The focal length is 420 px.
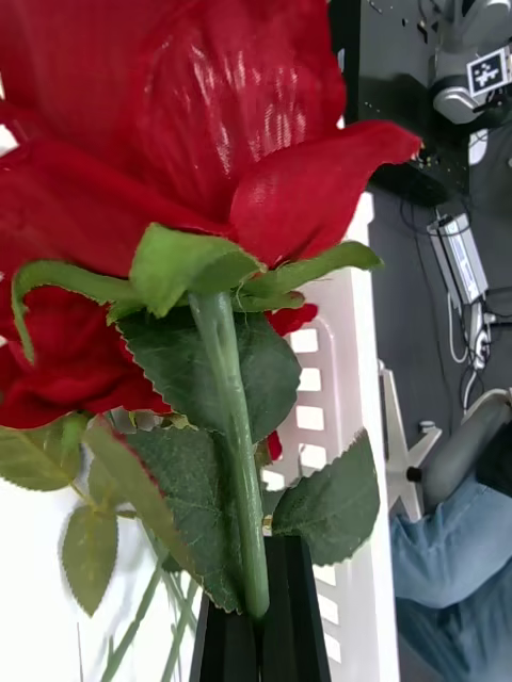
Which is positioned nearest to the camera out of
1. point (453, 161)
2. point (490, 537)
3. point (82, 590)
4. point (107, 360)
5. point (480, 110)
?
point (107, 360)

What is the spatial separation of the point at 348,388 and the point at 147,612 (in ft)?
0.646

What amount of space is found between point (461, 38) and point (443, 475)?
1229mm

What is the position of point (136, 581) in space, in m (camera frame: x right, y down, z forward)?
(-0.074, 0.154, 0.268)

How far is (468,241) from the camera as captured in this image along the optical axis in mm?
1980

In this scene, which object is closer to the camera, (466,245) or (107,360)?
(107,360)

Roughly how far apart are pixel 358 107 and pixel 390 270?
2.051 feet

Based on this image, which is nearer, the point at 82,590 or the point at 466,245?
the point at 82,590

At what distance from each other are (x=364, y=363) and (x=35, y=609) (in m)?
0.232

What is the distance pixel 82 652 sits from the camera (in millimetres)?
247

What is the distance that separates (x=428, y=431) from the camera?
177.8 cm

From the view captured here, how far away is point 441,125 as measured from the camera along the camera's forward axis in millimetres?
1671

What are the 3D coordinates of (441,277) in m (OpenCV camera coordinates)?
(0.874, -0.298, 1.914)

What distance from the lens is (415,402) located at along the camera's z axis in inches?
69.06

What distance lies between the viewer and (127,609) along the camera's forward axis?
26.4 centimetres

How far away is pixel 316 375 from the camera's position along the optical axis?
262 mm

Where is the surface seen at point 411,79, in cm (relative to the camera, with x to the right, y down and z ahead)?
(60.2, -98.8, 155.4)

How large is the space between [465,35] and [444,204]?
79.3 cm

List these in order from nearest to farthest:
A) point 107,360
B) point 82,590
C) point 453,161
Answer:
point 107,360, point 82,590, point 453,161

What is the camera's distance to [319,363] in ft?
0.853

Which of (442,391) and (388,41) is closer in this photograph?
(388,41)

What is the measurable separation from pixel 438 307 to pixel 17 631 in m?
1.956

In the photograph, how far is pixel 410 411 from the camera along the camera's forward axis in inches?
68.15
